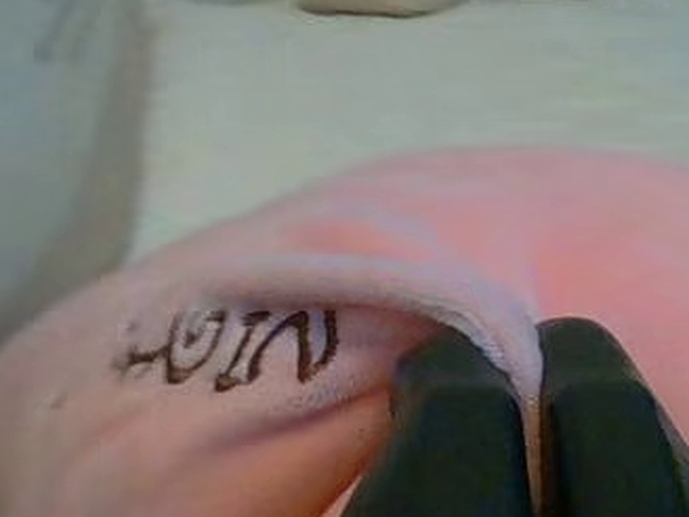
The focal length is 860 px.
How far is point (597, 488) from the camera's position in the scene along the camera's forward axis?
0.064m

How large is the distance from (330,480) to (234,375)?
0.024 meters

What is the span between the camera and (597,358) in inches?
3.22

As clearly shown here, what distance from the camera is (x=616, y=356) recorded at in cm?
8.3

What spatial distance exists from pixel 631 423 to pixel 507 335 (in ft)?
0.058

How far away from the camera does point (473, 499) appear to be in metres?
0.063

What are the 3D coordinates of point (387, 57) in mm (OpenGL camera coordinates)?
(44, 201, -856)

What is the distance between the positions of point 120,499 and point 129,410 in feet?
0.047

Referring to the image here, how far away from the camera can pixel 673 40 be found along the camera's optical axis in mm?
858

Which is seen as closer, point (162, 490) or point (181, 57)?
point (162, 490)

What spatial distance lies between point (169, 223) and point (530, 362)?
53.0 cm

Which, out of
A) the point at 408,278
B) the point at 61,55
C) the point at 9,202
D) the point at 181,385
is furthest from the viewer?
the point at 61,55

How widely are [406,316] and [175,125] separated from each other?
685 millimetres

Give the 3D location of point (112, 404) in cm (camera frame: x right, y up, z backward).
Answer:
(-4.0, -2.6, -15.2)

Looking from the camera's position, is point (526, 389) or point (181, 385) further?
point (181, 385)

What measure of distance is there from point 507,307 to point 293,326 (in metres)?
0.039

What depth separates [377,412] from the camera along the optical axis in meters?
0.105

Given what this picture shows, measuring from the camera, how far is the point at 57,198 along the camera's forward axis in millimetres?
463

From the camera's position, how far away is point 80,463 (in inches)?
6.11

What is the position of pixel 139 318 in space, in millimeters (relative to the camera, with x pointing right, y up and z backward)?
(-37, -11, -159)

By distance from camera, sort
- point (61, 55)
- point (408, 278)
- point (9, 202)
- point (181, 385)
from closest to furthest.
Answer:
1. point (408, 278)
2. point (181, 385)
3. point (9, 202)
4. point (61, 55)

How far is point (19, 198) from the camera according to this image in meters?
0.417

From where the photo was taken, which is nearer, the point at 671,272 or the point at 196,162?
the point at 671,272
